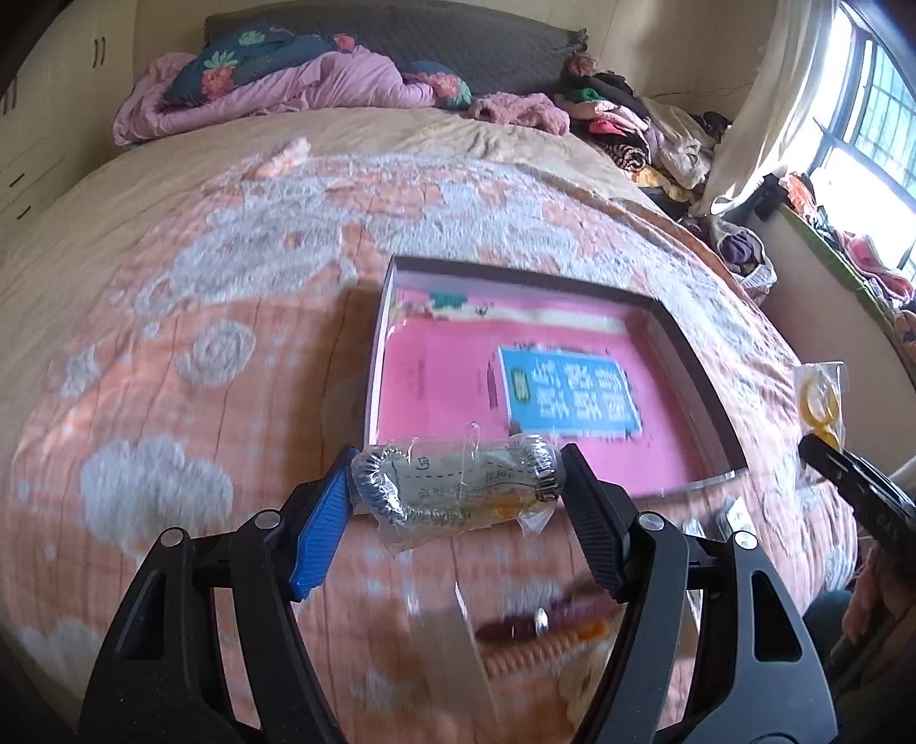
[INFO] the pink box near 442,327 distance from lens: 0.307 m
